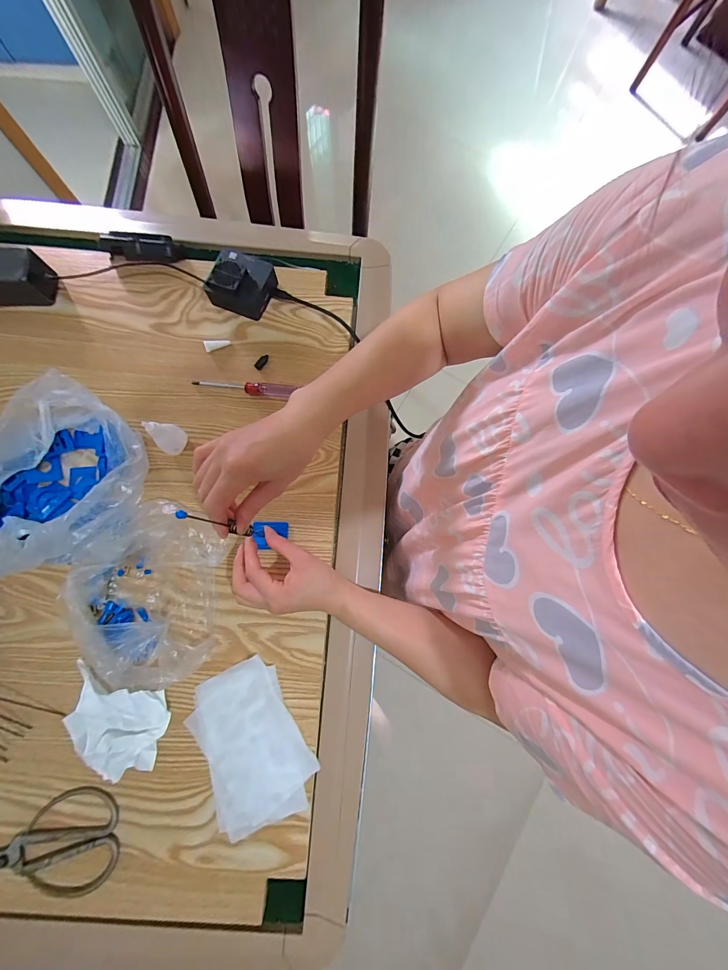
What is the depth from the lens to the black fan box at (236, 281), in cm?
48.1
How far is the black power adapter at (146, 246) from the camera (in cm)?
49.1
